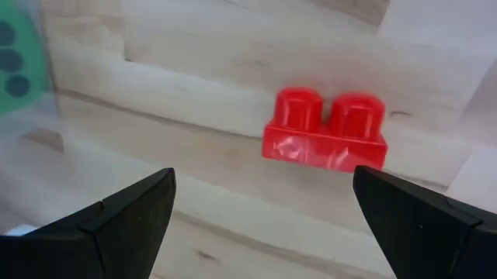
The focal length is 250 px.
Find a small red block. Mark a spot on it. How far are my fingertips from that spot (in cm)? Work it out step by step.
Where the fingertips would meet: pixel (271, 180), depth ≈ 10.9 cm
Small red block: pixel (324, 132), depth ≈ 14.0 cm
Ahead = object depth − fingertip depth = 14.0 − 10.9 = 3.1 cm
Right of the fingertips ≈ 3.2 cm
Down from the fingertips ≈ -2.1 cm
Total distance = √(ahead² + right² + down²) = √(3.1² + 3.2² + (-2.1)²) = 4.9 cm
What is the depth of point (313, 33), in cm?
14.1
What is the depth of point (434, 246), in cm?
6.8
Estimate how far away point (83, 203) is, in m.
0.289
